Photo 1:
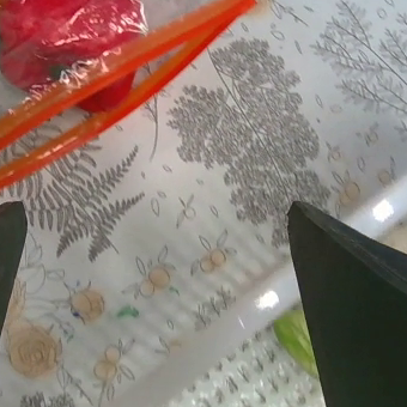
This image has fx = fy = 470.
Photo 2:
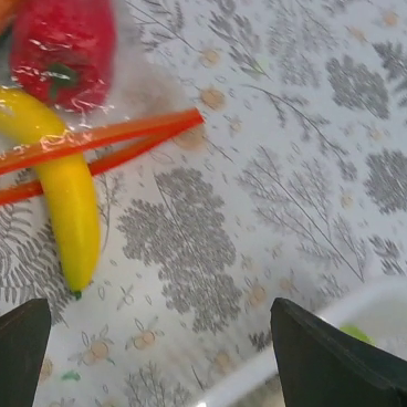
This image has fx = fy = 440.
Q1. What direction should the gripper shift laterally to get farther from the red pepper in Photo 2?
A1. Right.

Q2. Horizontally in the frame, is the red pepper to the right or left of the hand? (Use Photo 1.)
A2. Left.

